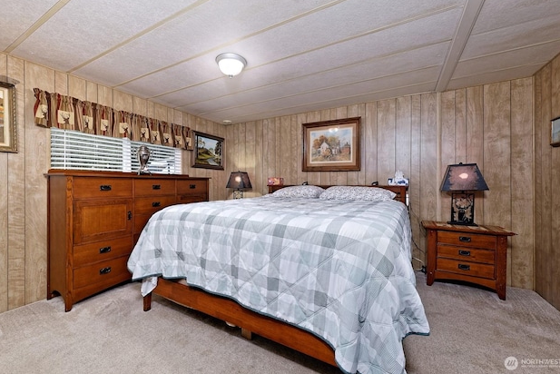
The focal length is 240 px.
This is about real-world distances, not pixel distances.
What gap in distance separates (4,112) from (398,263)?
3.30 metres

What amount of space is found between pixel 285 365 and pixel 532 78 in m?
3.70

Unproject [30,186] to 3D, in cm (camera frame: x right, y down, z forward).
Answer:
(-236, -1, 225)

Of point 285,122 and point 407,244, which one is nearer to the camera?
point 407,244

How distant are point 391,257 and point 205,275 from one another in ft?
4.02

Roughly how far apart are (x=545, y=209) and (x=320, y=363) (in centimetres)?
270

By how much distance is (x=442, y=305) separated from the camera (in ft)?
7.05

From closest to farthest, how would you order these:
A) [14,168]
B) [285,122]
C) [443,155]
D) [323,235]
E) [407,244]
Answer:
[323,235], [407,244], [14,168], [443,155], [285,122]

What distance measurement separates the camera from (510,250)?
266 centimetres

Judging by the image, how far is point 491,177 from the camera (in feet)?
8.98

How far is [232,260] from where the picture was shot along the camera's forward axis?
1.54 meters

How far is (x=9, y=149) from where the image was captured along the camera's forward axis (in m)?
2.10

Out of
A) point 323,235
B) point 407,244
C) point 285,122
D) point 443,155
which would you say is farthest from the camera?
point 285,122

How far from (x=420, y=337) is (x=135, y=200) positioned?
112 inches

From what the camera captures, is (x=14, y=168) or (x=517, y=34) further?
(x=14, y=168)

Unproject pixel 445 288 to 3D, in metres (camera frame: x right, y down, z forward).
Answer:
(1.76, 1.08, 2.51)

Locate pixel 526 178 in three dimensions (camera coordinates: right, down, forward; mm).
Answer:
(2724, -97, 2584)

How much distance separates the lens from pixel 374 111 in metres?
3.33

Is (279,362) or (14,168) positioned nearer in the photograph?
(279,362)

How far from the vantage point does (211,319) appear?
193cm

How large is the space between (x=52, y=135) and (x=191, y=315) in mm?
2283

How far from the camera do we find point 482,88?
2757 mm

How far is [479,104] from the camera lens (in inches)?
109
